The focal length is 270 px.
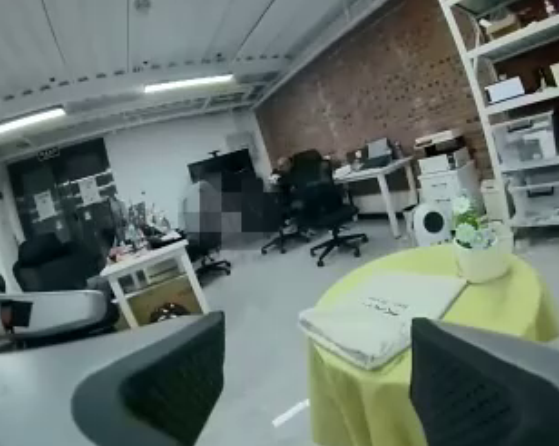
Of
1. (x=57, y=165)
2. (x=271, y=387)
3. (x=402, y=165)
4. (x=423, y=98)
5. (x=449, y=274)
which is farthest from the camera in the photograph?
(x=57, y=165)

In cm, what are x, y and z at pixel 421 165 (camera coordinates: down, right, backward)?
(-49.6, 127.1, -222.4)

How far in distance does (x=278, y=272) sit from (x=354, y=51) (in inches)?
108.83

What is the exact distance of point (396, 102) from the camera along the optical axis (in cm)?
268.0

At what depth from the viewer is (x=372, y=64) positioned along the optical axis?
273.0cm

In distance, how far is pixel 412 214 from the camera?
214.4 cm

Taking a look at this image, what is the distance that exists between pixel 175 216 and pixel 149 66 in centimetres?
258.5

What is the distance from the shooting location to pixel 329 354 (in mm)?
483

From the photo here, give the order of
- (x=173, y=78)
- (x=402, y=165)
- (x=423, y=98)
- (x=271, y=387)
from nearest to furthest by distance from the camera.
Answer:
(x=271, y=387) → (x=423, y=98) → (x=402, y=165) → (x=173, y=78)

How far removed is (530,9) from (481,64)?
2.370 feet

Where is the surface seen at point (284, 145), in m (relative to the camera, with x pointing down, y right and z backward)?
(-1.438, 0.070, -5.018)

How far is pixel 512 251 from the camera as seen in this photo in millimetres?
1510

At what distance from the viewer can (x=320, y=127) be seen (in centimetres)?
394.3

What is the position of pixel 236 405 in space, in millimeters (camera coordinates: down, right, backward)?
(897, -224, -1263)

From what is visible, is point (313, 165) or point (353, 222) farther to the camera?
point (353, 222)

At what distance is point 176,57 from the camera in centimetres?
305.9

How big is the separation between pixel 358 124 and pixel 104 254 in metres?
3.062

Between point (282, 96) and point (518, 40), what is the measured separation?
151.67 inches

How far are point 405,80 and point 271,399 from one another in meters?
2.987

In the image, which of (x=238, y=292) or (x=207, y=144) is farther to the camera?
(x=207, y=144)

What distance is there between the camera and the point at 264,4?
2435 mm

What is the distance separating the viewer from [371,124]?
10.191 ft

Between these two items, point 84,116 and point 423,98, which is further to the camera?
point 84,116
